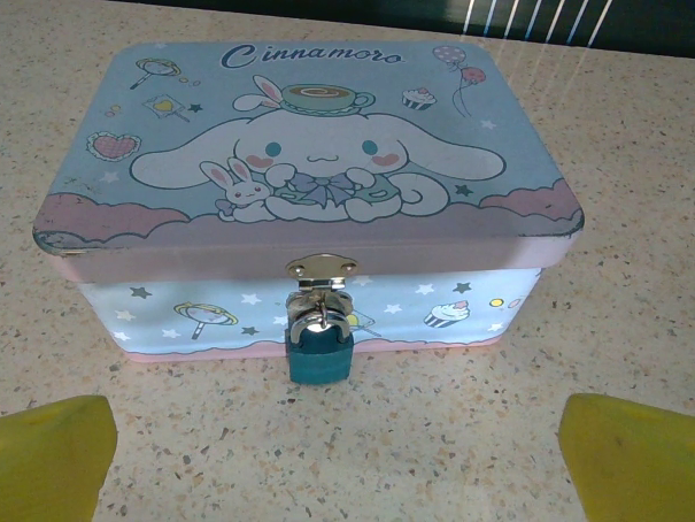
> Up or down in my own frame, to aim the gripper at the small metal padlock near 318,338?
down
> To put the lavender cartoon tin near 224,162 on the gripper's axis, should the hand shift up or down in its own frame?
up
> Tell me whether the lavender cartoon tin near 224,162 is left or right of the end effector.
left
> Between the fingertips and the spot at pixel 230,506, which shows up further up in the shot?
the fingertips
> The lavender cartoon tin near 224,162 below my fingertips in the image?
no
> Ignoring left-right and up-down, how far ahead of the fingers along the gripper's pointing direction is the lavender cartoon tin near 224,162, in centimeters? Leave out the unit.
8.4
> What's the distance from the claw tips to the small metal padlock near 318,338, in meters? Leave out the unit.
0.073
